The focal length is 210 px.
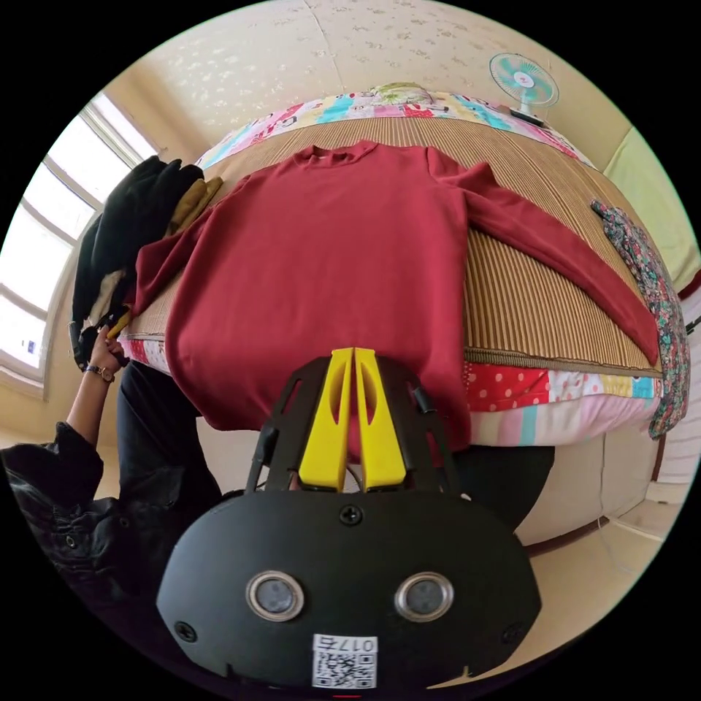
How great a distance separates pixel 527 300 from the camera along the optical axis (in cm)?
18.6

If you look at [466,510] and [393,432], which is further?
[393,432]

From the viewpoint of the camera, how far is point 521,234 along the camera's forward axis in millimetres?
194

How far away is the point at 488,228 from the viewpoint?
0.211m

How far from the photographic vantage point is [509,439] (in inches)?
6.92

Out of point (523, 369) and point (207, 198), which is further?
point (207, 198)

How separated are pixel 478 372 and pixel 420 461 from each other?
0.519 ft

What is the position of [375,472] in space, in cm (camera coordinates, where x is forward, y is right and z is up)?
(6.2, 0.8, -3.7)

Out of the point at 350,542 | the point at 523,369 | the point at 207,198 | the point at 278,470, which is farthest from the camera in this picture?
the point at 207,198

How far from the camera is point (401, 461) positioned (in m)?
0.064

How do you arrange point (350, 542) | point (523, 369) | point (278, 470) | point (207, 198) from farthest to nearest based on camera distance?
point (207, 198) > point (523, 369) > point (278, 470) > point (350, 542)

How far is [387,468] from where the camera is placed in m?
0.063

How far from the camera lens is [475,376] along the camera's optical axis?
18.3 centimetres

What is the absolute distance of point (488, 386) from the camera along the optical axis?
0.582 ft

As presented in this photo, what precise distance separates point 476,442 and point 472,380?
70 millimetres

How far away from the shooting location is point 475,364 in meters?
0.185

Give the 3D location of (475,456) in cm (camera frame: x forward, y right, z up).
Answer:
(18.8, 13.4, -10.7)

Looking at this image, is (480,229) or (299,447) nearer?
(299,447)

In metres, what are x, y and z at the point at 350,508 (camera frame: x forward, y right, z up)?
(0.046, 0.000, -0.040)

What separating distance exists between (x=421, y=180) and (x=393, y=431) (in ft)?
1.169

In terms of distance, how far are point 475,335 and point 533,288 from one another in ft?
0.385

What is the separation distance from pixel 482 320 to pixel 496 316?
0.81 inches
